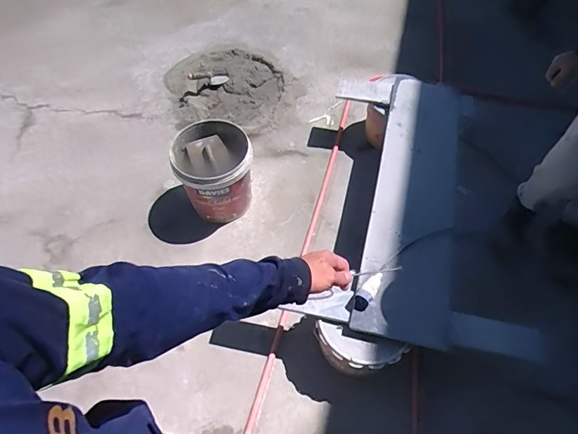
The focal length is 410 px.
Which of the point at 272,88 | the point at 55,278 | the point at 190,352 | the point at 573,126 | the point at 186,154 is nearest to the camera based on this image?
the point at 55,278

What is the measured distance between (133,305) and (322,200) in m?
1.365

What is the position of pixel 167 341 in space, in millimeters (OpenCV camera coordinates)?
(-134, 137, 463)

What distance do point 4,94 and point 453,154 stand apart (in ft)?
7.014

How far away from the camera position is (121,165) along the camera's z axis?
1819 mm

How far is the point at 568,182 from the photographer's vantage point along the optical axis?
120.2 centimetres

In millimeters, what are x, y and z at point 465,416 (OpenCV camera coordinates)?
(548, 619, 1257)

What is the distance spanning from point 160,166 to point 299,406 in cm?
112.7

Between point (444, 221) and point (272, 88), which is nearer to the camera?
point (444, 221)

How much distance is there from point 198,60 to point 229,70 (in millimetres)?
203

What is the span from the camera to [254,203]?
1.680 m

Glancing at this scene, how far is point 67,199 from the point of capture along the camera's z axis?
177.7 centimetres

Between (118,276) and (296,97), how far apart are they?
1.762 meters

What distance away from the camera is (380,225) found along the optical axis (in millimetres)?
1375

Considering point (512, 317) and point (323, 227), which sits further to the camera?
point (323, 227)

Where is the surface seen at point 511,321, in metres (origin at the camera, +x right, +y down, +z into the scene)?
(0.700, 0.329, 1.269)

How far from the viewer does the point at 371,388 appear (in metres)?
1.325

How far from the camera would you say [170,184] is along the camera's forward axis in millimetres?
1805

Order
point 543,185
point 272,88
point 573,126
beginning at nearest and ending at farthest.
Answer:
point 573,126
point 543,185
point 272,88

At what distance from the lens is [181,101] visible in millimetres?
2108

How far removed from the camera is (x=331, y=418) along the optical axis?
1.308m

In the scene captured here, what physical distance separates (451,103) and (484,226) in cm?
55.7

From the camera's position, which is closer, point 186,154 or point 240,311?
point 240,311
